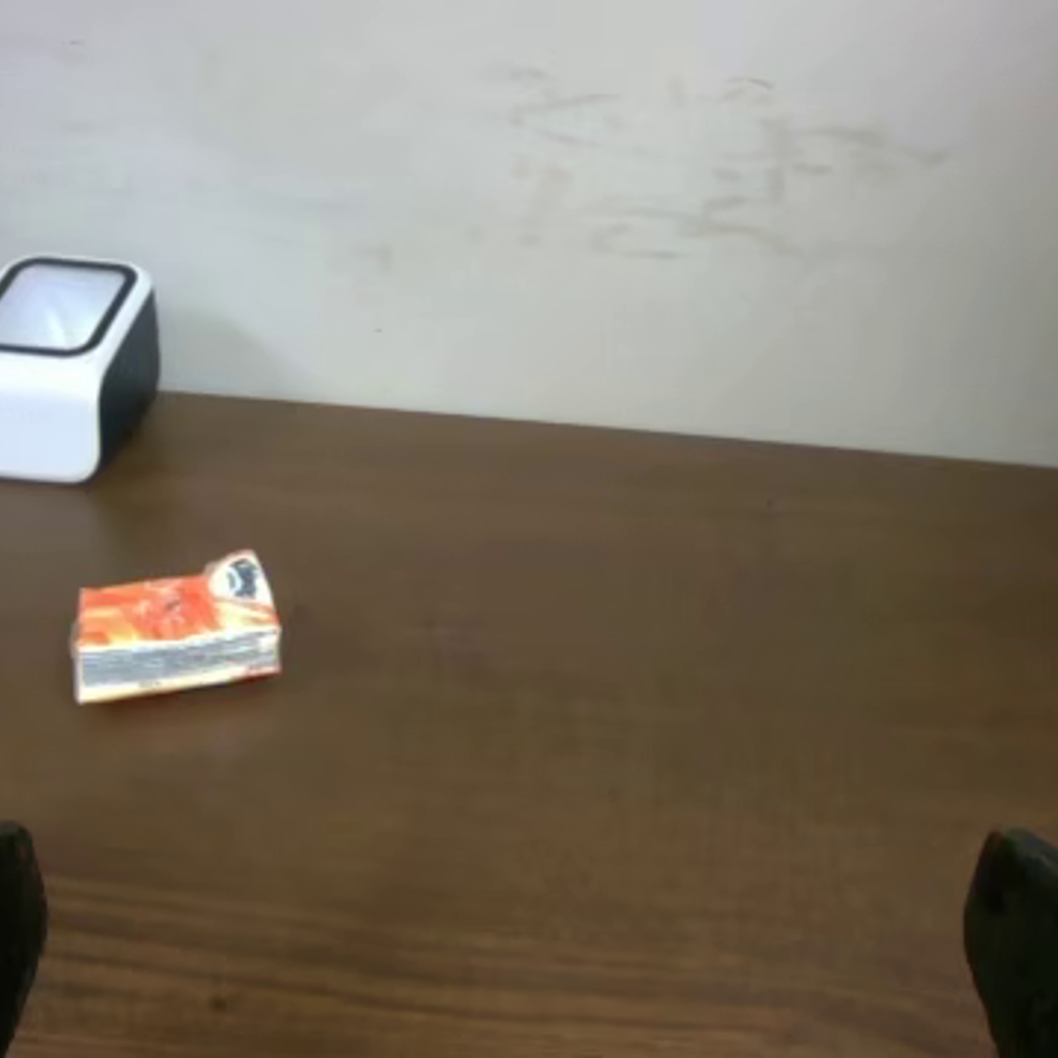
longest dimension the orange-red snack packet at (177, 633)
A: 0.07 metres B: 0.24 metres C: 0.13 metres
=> A
